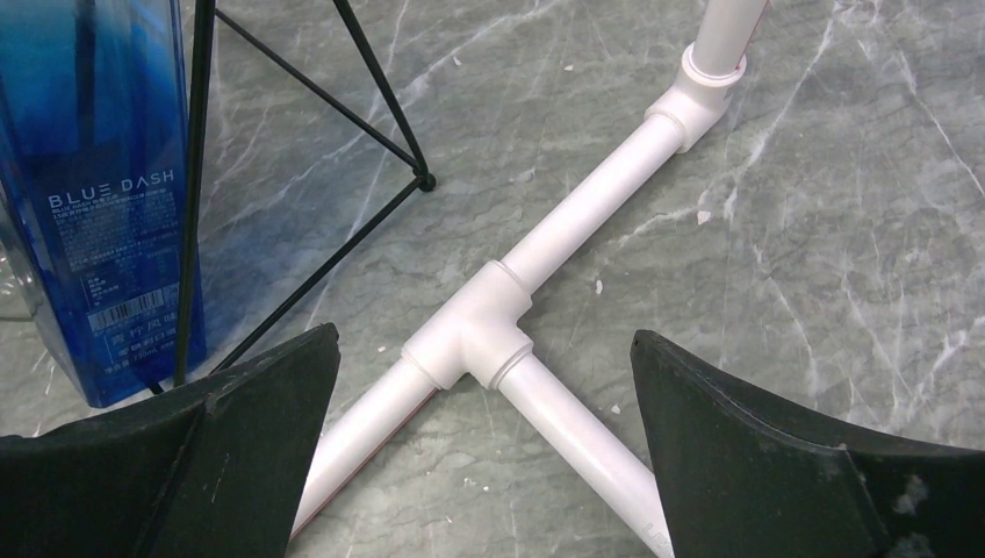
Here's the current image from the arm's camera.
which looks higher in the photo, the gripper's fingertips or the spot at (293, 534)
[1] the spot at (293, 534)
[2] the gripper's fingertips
2
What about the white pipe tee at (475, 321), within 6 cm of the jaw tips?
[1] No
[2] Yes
1
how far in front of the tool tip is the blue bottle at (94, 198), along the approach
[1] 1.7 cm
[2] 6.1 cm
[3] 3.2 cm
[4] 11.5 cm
2
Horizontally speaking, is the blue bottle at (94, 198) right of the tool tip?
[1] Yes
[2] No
2
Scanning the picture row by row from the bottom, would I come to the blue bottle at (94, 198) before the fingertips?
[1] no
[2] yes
1
